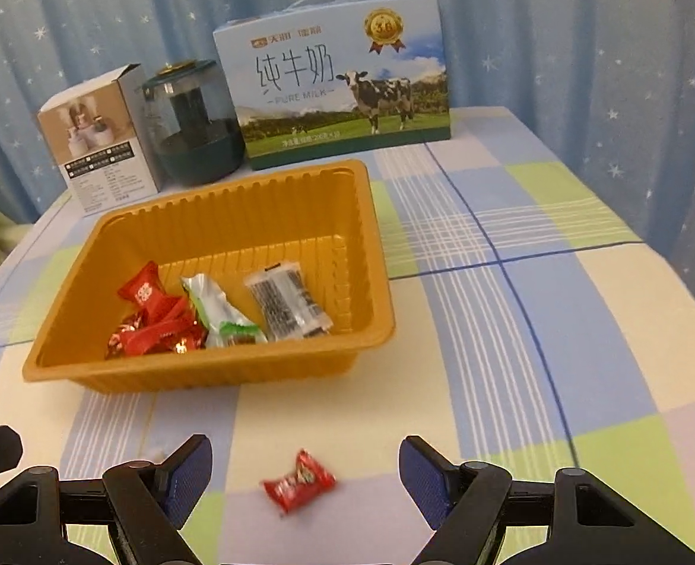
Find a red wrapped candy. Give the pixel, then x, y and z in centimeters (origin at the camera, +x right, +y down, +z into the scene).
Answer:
[298,481], at (-2.7, 11.3, 23.5)

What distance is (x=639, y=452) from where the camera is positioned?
8.93 inches

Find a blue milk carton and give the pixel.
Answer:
[337, 93]

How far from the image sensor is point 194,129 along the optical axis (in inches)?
21.50

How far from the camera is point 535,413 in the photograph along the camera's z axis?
26.5 cm

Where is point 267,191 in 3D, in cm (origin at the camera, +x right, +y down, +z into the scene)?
(-7.2, -8.5, 40.5)

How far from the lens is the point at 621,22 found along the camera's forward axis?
54.7 cm

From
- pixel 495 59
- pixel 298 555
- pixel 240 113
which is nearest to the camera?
pixel 298 555

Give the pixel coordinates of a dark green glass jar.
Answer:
(194, 123)

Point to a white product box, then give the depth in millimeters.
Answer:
(99, 141), 530 millimeters

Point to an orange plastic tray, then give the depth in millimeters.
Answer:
[366,236], 319 millimeters

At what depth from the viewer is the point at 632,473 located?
21.7cm

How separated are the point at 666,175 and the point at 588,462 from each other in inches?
29.34

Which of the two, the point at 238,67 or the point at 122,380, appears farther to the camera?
the point at 238,67

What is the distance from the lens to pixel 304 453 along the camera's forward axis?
25.5 centimetres

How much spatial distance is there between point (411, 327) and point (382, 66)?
35.7 centimetres

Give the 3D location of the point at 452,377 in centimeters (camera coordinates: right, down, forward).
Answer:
(7.3, 6.4, 29.7)

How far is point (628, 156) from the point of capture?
2.276ft

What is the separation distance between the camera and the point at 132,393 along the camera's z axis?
1.052 ft

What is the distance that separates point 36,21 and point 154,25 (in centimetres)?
34.6

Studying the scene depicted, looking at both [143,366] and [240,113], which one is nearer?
[143,366]

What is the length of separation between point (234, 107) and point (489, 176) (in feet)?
1.114

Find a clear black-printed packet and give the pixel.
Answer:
(285, 297)
